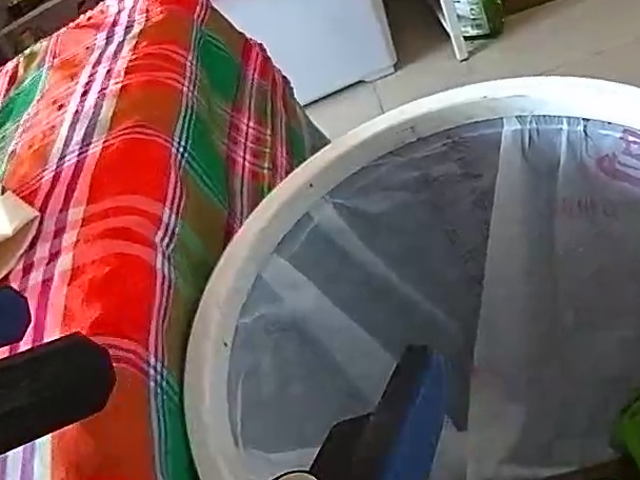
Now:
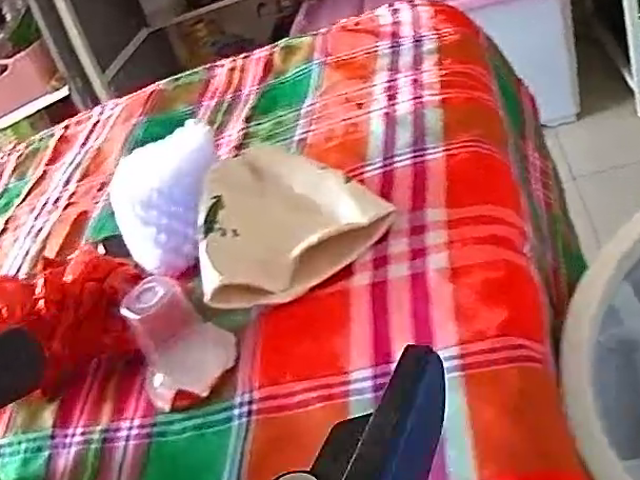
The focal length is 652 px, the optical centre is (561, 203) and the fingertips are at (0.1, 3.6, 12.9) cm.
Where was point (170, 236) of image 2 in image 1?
out of view
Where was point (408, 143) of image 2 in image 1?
[80, 140]
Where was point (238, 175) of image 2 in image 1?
out of view
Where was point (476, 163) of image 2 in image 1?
[127, 151]
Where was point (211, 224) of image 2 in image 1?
out of view
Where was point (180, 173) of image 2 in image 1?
out of view
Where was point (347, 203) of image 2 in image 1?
[0, 215]
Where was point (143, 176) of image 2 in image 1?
out of view
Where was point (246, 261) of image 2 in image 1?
out of view
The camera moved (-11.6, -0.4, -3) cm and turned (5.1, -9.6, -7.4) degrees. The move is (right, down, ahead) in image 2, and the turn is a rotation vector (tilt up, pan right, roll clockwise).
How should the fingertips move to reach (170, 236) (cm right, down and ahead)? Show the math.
In image 1: out of view, so can't triangulate
Depth ≈ 27.2 cm
Right of the camera ≈ -18.8 cm
Down from the camera ≈ 1.6 cm
From the fingertips = (right, down, depth) - fingertips = (-18.8, 1.6, 27.2) - (0.1, 3.6, 12.9) = (-18.9, -2.0, 14.3) cm
Between the fingers? no
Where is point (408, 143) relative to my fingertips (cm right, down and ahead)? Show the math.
In image 1: (80, 140)
Lens distortion: too large to triangulate
Depth ≈ 34.2 cm
Right of the camera ≈ -8.2 cm
Down from the camera ≈ -3.2 cm
From the fingertips = (right, down, depth) - fingertips = (-8.2, -3.2, 34.2) - (0.1, 3.6, 12.9) = (-8.3, -6.8, 21.3) cm
Between the fingers? no
